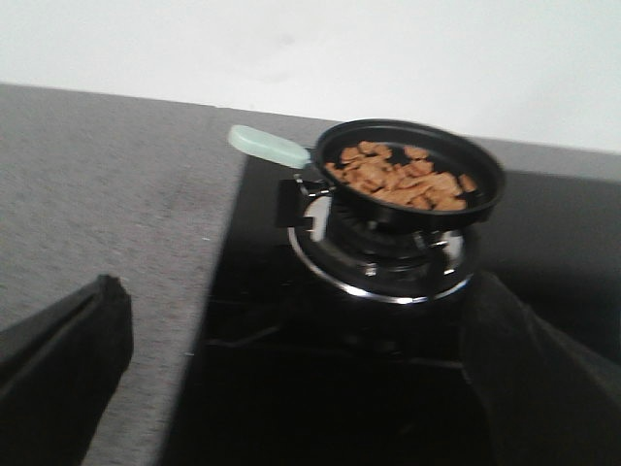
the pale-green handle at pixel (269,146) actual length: 64 millimeters
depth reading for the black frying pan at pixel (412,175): 421 millimeters
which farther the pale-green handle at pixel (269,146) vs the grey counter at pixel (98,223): the grey counter
